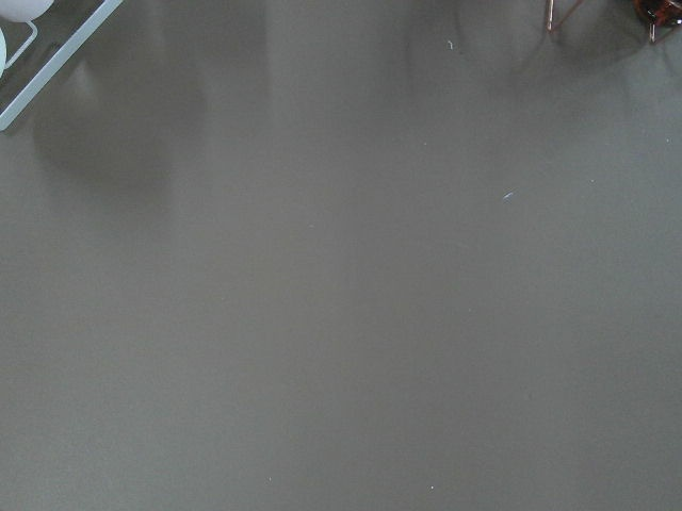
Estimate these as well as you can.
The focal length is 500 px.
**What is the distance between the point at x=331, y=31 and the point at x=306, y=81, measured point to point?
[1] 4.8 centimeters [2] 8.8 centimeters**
1

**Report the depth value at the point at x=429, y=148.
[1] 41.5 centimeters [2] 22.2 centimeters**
1

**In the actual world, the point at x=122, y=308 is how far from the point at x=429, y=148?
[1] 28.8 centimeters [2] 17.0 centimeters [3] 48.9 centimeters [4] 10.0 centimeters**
1

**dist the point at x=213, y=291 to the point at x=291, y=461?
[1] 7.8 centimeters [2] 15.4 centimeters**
2

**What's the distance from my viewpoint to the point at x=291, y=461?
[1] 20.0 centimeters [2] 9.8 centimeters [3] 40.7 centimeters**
3

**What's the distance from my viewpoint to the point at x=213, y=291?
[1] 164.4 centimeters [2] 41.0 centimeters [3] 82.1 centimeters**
2

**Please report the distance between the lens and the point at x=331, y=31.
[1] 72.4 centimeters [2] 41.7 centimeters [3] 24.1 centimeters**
2

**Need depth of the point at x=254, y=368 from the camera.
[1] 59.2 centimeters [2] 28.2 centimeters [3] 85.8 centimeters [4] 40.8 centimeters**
4

